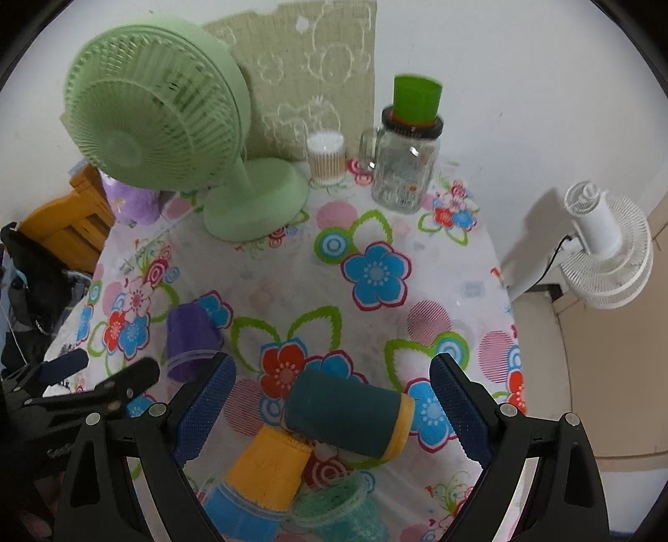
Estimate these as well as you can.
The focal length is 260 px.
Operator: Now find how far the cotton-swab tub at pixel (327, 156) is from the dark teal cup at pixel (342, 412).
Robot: 31.5 cm.
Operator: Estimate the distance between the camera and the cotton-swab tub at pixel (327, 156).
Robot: 32.8 cm.
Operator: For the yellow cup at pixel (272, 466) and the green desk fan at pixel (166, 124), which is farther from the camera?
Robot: The yellow cup.
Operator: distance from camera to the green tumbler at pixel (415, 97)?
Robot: 20.0 cm.
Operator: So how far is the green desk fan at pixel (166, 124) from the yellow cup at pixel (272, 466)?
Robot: 28.5 cm.
